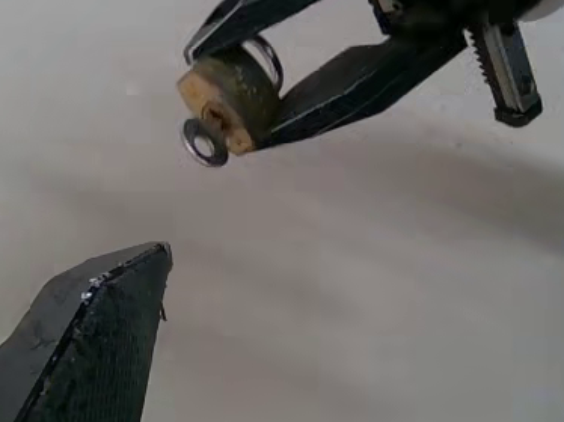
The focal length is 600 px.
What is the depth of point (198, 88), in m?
0.144
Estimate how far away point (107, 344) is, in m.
0.075
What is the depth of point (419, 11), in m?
0.155
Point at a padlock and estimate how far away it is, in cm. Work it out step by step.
Location: (222, 103)
Endpoints: (215, 54), (248, 151)
Size in the image = √((248 - 215)² + (151 - 54)²) = 102 px
Physical size ≈ 2.5 cm
Depth = focal length × physical size / size in the image = 600 × 2.5 / 102 = 14.7 cm
